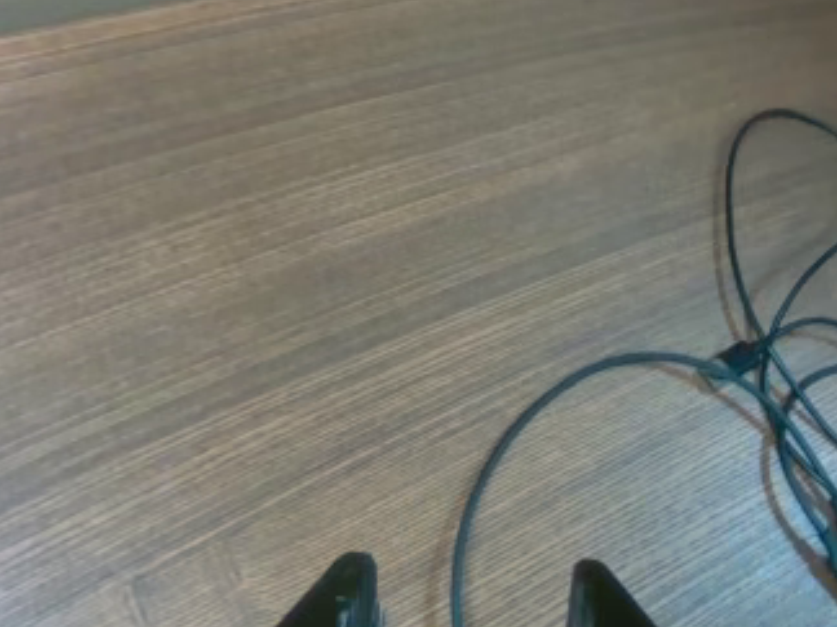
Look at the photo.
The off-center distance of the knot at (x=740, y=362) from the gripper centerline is 131 mm right.
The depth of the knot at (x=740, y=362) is 426 mm.
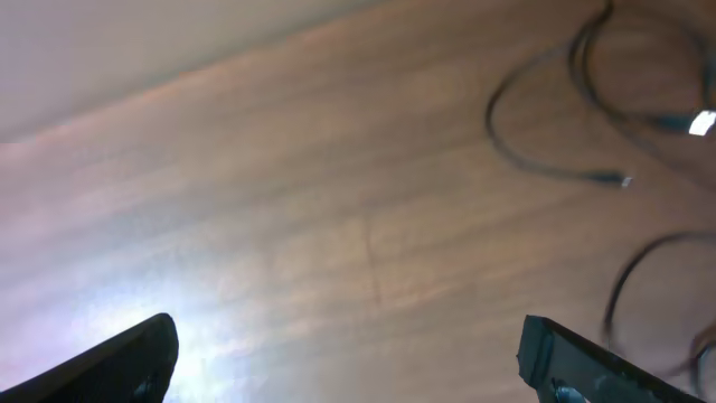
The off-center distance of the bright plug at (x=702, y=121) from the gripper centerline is 333 mm right.
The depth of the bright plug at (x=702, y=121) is 347 mm.
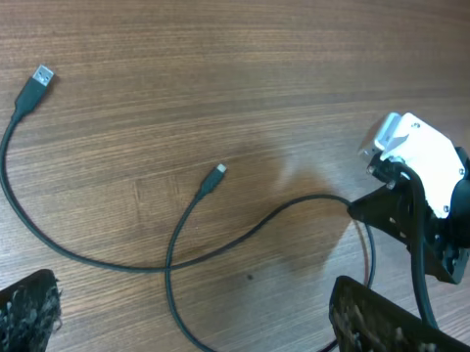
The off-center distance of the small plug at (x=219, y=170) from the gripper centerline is 21 mm right.
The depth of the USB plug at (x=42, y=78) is 257 mm.
